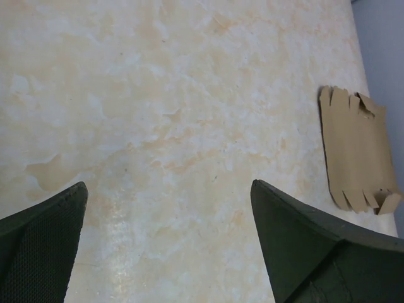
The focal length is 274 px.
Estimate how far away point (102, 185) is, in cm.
25.4
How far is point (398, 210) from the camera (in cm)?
69.8
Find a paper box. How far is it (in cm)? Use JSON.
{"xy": [356, 151], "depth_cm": 59.0}
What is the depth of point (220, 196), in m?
0.338
